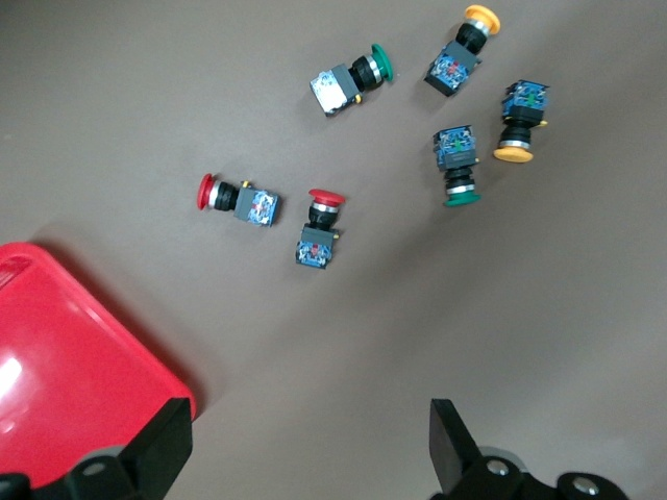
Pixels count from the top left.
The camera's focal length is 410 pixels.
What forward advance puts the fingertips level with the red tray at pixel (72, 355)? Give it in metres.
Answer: 0.274 metres
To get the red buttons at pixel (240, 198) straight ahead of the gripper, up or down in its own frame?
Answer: up
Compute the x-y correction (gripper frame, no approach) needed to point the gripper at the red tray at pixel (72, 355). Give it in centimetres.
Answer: left: 28.4 centimetres, down: 7.5 centimetres
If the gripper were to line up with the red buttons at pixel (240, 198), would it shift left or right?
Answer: left
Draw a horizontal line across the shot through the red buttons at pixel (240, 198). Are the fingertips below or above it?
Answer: below
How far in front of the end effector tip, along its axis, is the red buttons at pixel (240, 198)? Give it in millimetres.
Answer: 247 millimetres
